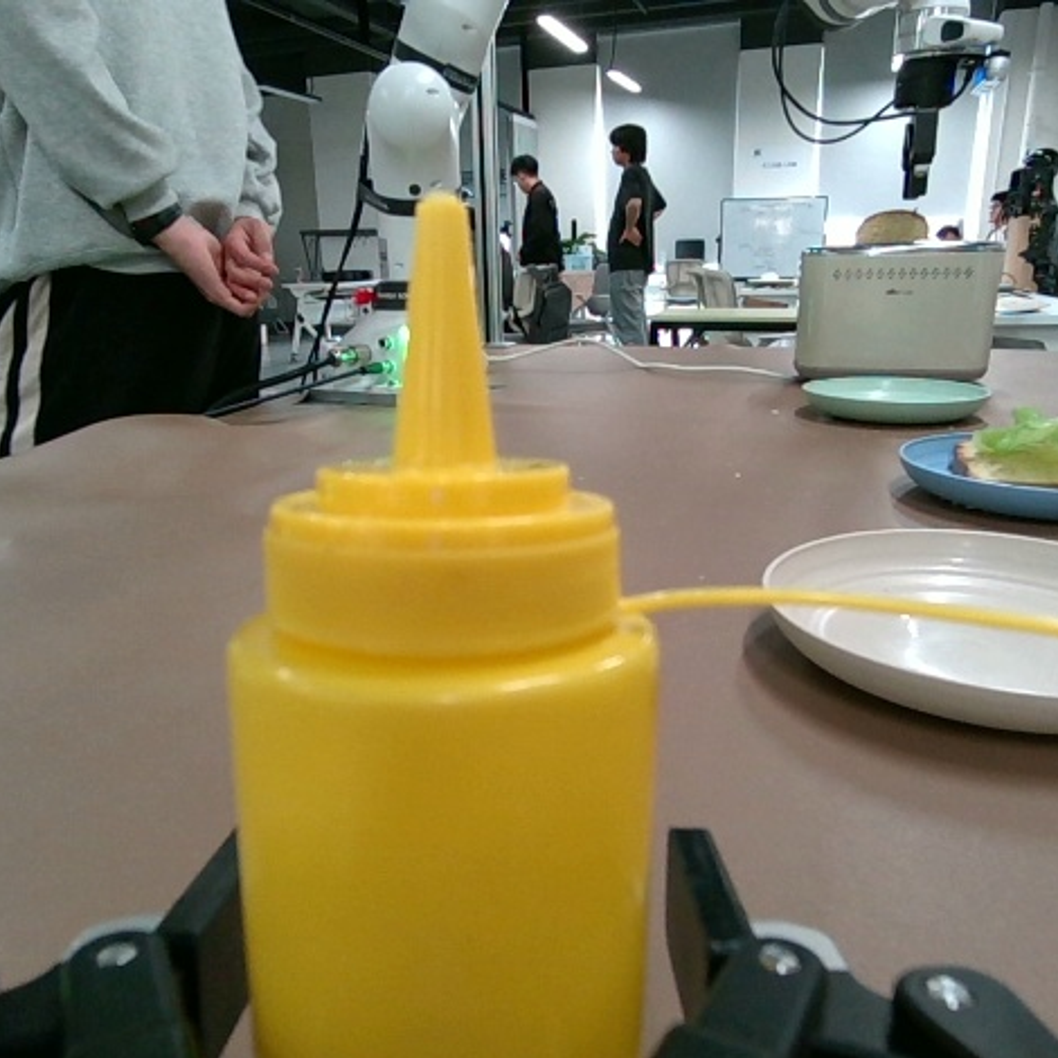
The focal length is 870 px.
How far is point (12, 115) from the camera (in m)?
1.02
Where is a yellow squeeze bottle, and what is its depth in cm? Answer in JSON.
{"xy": [444, 676], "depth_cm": 10.1}
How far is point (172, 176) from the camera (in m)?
1.07
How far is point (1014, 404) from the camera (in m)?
1.00
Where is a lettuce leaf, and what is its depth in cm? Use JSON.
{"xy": [1043, 449], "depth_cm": 61.6}
